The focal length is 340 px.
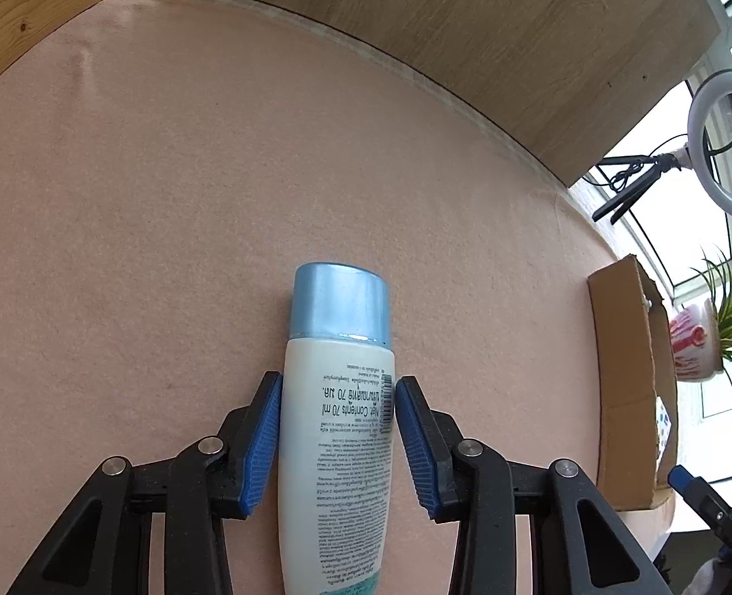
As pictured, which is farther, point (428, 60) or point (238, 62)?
point (428, 60)

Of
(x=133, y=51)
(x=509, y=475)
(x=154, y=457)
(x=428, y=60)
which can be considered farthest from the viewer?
(x=428, y=60)

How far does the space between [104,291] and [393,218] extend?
5.89 inches

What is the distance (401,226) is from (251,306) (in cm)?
9.8

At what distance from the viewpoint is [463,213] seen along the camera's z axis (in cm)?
22.3

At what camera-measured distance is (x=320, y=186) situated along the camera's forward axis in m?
0.167

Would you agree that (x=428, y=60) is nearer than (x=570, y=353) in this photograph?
No

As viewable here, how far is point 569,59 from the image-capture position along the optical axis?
0.814 ft

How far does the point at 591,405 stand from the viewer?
246 millimetres

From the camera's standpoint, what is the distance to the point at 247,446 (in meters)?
0.075

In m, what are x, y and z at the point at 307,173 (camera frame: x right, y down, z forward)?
(-0.030, -0.065, 0.165)

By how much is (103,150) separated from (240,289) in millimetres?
100

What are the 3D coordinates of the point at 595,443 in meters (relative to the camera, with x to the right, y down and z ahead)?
(0.217, 0.134, 0.236)

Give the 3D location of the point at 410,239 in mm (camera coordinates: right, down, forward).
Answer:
(25, -32, 186)

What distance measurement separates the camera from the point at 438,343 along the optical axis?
0.171 m

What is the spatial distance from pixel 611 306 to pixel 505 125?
23.4cm

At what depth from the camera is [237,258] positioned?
0.432 feet

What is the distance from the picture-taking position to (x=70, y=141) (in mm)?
101

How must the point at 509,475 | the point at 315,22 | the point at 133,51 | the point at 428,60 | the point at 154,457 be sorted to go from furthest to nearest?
the point at 428,60, the point at 315,22, the point at 133,51, the point at 154,457, the point at 509,475

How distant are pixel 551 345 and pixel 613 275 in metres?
0.144

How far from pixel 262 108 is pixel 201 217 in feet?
0.282

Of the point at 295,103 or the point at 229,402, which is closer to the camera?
the point at 229,402

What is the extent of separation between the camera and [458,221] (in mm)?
217
